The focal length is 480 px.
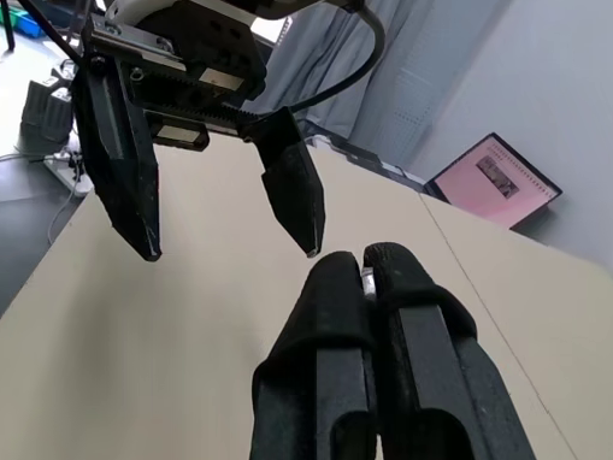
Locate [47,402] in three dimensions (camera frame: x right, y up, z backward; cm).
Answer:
(-11.0, -7.4, -20.4)

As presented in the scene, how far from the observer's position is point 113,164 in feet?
0.492

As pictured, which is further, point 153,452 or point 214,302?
point 214,302

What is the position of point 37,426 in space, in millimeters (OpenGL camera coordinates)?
(-109, -80, -195)

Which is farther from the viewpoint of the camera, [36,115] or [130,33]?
[36,115]

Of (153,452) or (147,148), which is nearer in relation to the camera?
(147,148)

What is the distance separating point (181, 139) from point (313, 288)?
0.170 metres

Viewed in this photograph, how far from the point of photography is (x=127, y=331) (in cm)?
25.6

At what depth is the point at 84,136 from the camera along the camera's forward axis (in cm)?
16.1

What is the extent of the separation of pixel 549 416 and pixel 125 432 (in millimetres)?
322

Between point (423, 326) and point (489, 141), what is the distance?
1.142 metres

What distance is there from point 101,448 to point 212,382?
66 millimetres

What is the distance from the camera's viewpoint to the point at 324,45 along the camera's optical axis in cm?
125.6

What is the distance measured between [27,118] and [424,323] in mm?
1760

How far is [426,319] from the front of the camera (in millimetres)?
68

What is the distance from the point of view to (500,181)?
3.324 ft

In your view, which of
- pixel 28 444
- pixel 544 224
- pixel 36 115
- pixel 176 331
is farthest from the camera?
pixel 36 115

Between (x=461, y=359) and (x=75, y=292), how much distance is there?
0.805 ft

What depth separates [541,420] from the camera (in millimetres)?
364

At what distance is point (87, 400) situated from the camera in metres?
0.214

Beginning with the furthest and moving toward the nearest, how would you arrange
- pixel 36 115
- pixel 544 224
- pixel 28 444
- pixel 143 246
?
pixel 36 115, pixel 544 224, pixel 28 444, pixel 143 246

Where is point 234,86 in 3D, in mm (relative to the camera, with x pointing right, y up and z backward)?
(-32, 64, -210)

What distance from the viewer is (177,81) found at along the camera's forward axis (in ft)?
0.640
